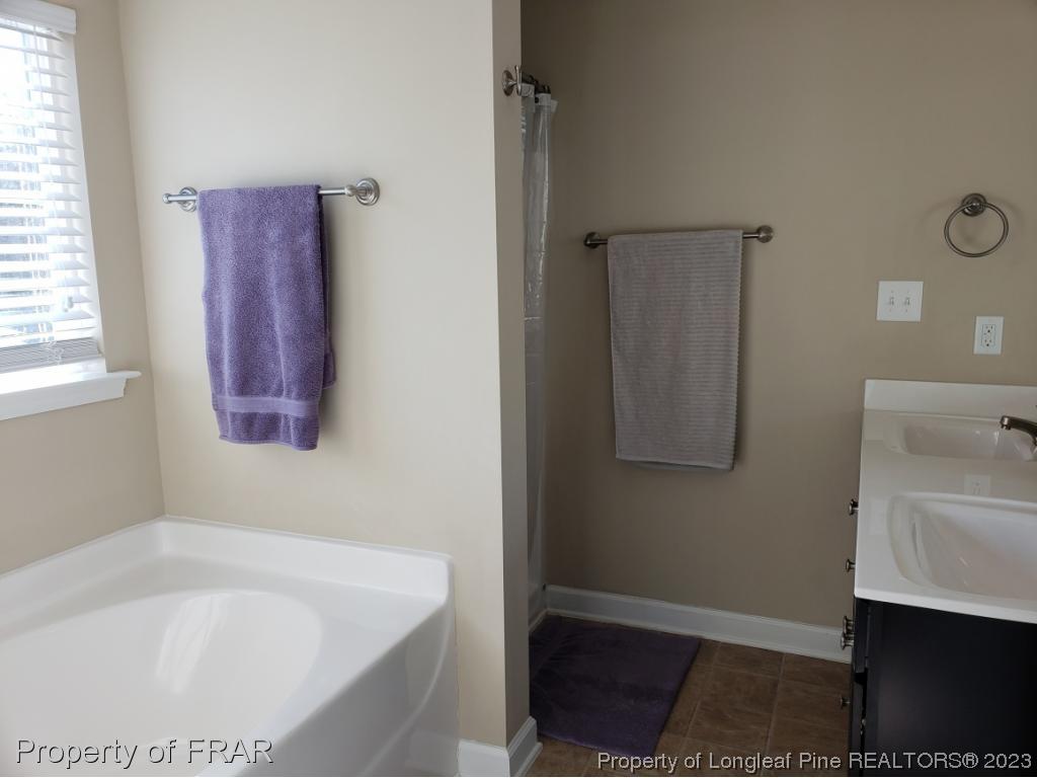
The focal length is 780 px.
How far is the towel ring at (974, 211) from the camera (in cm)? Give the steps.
Endpoints: (995, 203), (955, 254)
Actual size: about 19.2 cm
Size in the image = sqrt((995 - 955)^2 + (254 - 203)^2) = 65 px
Depth = focal length * actual size / size in the image = 780 * 19.2 / 65 = 230.4 cm
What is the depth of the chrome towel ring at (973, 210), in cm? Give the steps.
Endpoints: (995, 204), (956, 254)
Actual size: about 19.1 cm
Size in the image = sqrt((995 - 956)^2 + (254 - 204)^2) = 63 px
Depth = focal length * actual size / size in the image = 780 * 19.1 / 63 = 236.5 cm
